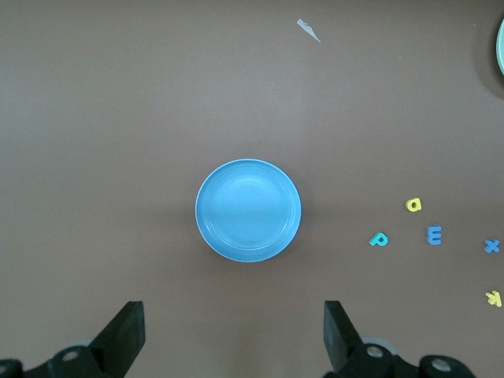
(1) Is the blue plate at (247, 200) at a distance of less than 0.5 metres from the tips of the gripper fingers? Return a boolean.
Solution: True
